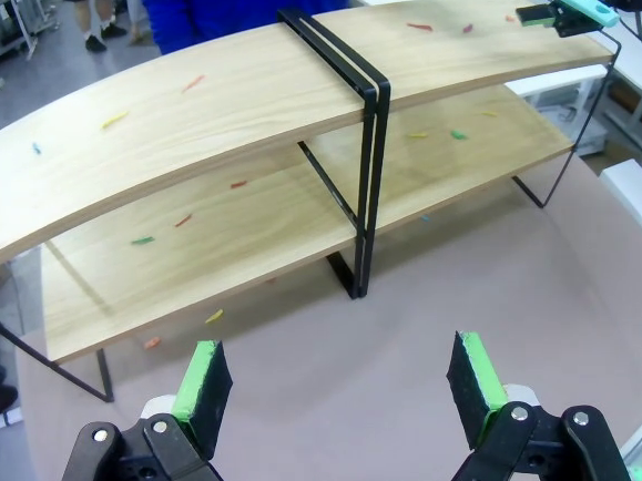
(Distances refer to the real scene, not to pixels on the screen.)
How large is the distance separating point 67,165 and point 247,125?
0.535 ft

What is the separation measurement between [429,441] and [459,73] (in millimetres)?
444

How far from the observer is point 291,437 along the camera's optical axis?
0.483 meters

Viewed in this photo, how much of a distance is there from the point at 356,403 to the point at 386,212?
25.6 cm

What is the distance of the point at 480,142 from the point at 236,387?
49.7cm

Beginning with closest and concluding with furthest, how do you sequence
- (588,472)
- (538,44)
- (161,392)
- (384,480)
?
(588,472) → (538,44) → (384,480) → (161,392)

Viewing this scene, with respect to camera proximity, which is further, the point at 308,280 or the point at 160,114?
the point at 308,280

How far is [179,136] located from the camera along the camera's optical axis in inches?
11.98

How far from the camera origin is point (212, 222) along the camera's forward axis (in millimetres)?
481

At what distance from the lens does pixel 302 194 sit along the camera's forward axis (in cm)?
50.4

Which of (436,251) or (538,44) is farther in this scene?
(436,251)

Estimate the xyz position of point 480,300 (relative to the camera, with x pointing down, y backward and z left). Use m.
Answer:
(0.094, -0.585, -0.247)

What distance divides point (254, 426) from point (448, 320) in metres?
0.315

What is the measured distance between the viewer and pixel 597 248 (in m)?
0.631

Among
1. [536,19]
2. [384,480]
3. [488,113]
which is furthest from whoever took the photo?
[488,113]

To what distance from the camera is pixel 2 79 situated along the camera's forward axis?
251.7cm

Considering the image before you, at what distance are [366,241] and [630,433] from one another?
20.71 inches

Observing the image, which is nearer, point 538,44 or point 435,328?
point 538,44

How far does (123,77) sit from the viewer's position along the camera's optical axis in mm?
369

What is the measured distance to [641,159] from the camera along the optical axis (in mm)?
1925

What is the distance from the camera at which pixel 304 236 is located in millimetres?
466

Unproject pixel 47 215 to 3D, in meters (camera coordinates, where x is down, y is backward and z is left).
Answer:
(-0.019, -0.265, 0.215)

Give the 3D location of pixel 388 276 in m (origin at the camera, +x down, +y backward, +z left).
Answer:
(0.056, -0.614, -0.104)
